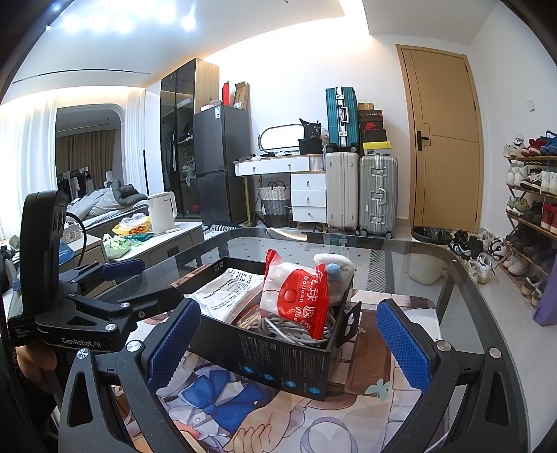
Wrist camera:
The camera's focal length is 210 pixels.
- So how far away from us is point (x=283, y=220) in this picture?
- It's 2.24 m away.
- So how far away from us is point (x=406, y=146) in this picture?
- It's 1.85 m away.
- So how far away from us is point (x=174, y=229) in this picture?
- It's 1.12 m away.
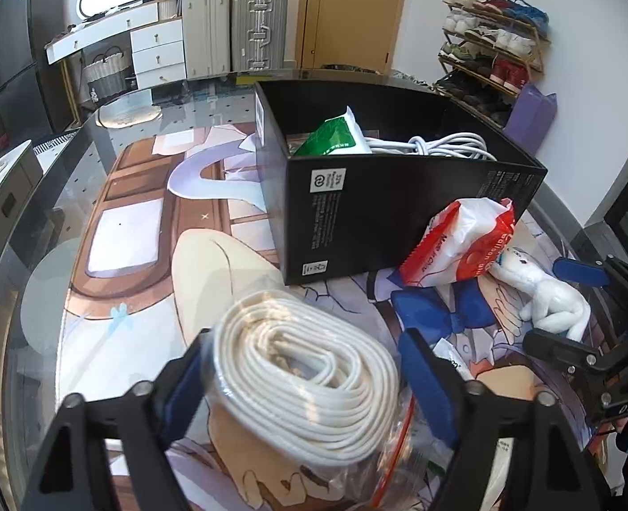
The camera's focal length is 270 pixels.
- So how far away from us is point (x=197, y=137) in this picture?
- It's 0.24 m away.
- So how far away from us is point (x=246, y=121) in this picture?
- It's 0.29 m away.
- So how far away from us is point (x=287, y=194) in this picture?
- It's 0.10 m away.
